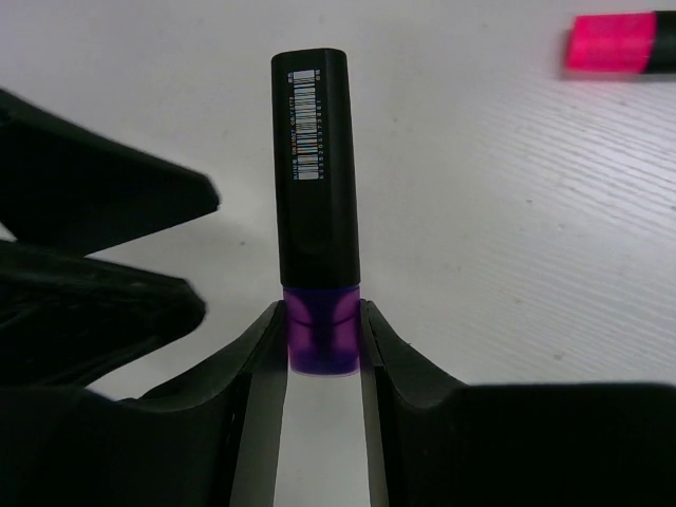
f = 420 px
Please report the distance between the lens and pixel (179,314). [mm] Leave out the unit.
103
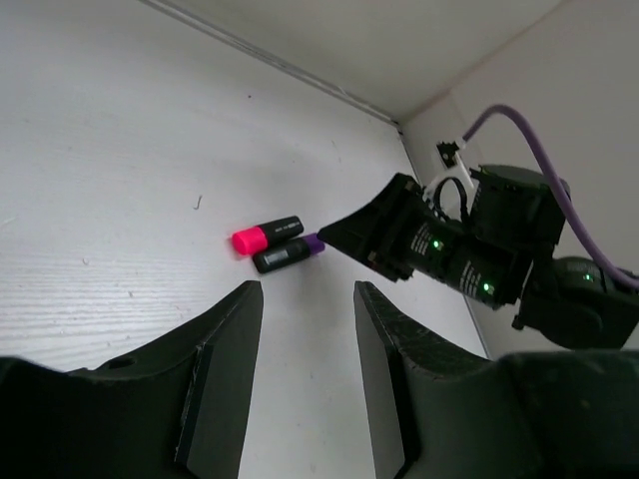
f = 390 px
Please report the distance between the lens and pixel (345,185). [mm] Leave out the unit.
614
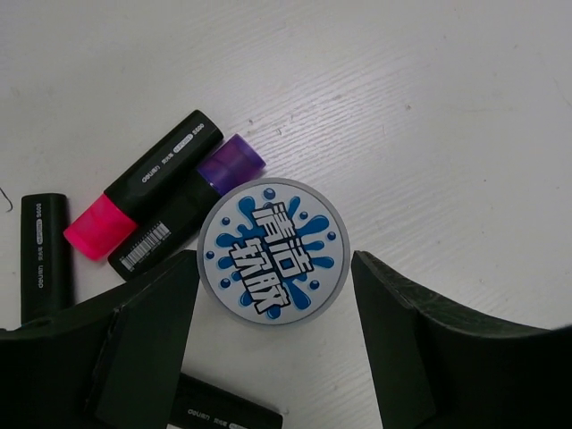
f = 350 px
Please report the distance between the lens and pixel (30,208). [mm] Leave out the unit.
196
